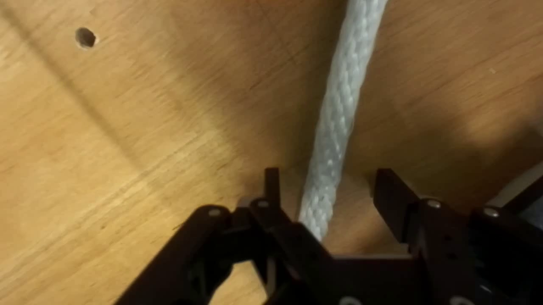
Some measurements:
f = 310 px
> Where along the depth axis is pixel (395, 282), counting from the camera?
Around 0.085 m.
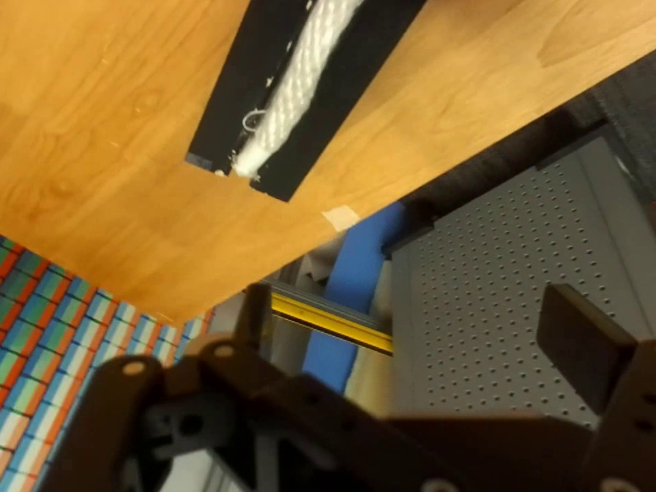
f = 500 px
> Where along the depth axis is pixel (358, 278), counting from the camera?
Around 1.250 m.
